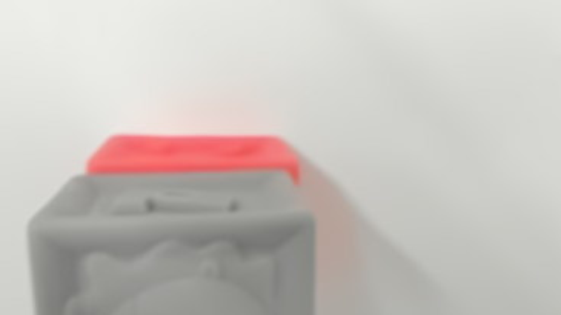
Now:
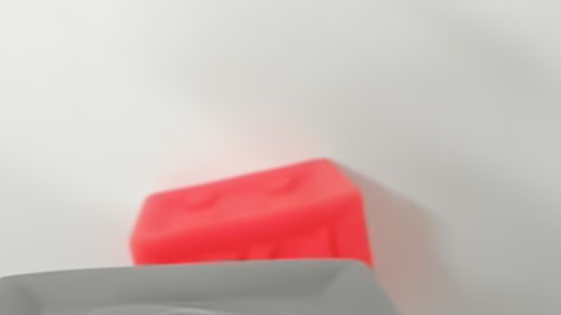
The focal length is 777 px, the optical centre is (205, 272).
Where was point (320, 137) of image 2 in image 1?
[277, 118]
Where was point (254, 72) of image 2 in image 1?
[231, 46]
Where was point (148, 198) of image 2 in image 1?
[111, 137]
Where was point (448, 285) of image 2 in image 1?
[361, 275]
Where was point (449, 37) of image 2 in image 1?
[406, 55]
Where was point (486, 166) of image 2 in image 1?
[415, 176]
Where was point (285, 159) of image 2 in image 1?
[242, 130]
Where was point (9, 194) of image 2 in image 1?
out of view
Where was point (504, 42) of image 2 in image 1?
[452, 70]
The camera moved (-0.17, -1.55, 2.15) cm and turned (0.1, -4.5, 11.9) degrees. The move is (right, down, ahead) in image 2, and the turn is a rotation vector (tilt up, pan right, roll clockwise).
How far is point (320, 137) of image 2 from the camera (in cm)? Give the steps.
Match in image 1: (277, 118)
Lens distortion: small
Corrected for the turn = (277, 118) rotated by (-0.1, 4.5, -11.9) degrees = (305, 100)
Shift in y = 100 − 137 = -37 px
Pixels from centre = 100 − 272 = -172 px
Depth = (focal length × move down − pixels from centre × move ahead) / shift = (777 × (-1.55) − (-172) × 2.15) / (-37) = (-1204.35 − (-369.8)) / (-37) = -834.55 / (-37) = 22.6 cm
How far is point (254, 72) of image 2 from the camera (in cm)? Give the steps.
Match in image 1: (231, 46)
Lens distortion: small
Corrected for the turn = (231, 46) rotated by (-0.1, 4.5, -11.9) degrees = (245, 40)
Shift in y = 40 − 72 = -32 px
Pixels from centre = 40 − 272 = -232 px
Depth = (focal length × move down − pixels from centre × move ahead) / shift = (777 × (-1.55) − (-232) × 2.15) / (-32) = (-1204.35 − (-498.8)) / (-32) = -705.55 / (-32) = 22.0 cm
